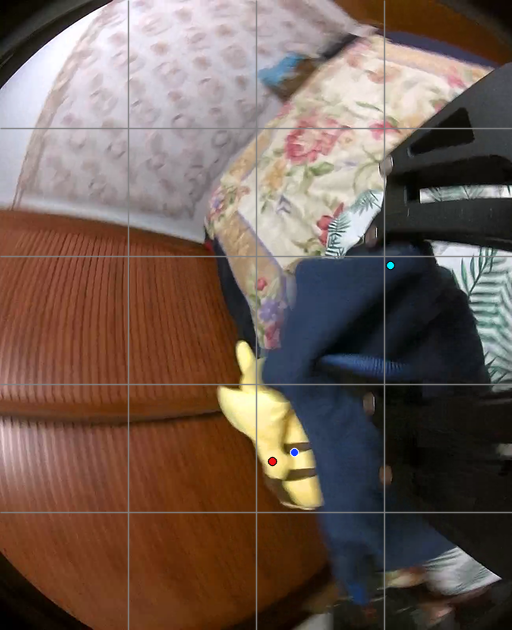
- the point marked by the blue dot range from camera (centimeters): 44.5
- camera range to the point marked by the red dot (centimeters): 42.9
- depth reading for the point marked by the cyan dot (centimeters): 8.5
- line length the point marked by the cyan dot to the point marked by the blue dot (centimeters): 46.3
